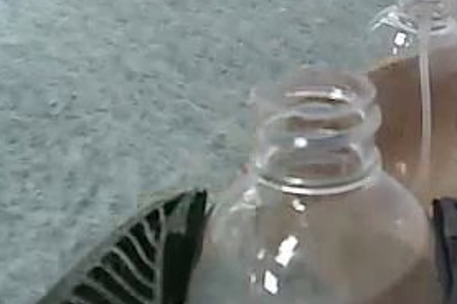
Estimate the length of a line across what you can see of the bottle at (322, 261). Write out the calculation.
Physical size: about 3.7 cm
Endpoints: (198, 261), (433, 261)
Size in the image = 433 - 198 = 235 px
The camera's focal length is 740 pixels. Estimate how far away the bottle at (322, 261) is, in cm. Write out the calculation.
Distance from the camera = focal length * physical size / size in the image = 740 * 3.7 / 235 = 11.7 cm
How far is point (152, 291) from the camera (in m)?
0.104
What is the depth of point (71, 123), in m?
0.342
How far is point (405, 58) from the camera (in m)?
0.284
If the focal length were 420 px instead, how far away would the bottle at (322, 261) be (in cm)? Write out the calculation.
Distance from the camera = focal length * physical size / size in the image = 420 * 3.7 / 235 = 6.6 cm
